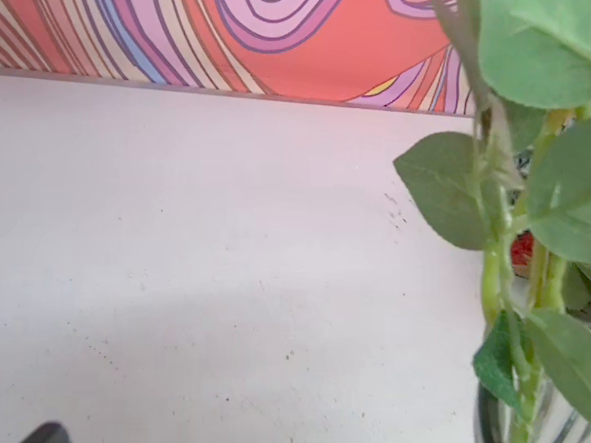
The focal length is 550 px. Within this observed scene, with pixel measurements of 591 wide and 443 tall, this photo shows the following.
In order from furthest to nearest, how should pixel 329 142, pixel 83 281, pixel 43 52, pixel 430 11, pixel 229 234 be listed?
pixel 430 11 > pixel 329 142 > pixel 43 52 > pixel 229 234 > pixel 83 281

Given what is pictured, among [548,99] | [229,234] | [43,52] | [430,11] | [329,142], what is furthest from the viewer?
[430,11]

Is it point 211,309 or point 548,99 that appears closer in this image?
point 548,99

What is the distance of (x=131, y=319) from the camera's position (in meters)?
0.380

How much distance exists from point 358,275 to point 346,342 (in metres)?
0.069

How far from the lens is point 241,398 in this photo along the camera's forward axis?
0.370m

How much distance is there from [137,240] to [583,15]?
0.372 meters

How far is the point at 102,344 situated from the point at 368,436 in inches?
7.14

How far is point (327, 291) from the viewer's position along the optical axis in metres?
0.457

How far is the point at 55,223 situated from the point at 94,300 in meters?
0.069

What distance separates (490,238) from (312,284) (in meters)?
0.321

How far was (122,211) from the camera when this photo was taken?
1.444 feet

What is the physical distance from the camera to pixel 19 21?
1.677 ft

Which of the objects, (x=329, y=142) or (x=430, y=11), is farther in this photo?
(x=430, y=11)

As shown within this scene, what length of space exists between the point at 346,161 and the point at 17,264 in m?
0.334

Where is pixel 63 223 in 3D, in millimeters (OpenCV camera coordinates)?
(-167, -1, 414)

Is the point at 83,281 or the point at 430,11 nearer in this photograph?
the point at 83,281

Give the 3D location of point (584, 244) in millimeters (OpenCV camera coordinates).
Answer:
(68, 5, 124)

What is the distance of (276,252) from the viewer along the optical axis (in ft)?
1.537

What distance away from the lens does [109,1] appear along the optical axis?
526 mm

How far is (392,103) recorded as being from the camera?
760 millimetres

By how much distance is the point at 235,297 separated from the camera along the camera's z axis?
0.421 meters

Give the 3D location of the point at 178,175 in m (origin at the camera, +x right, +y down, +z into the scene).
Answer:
(-0.101, -0.041, 0.489)
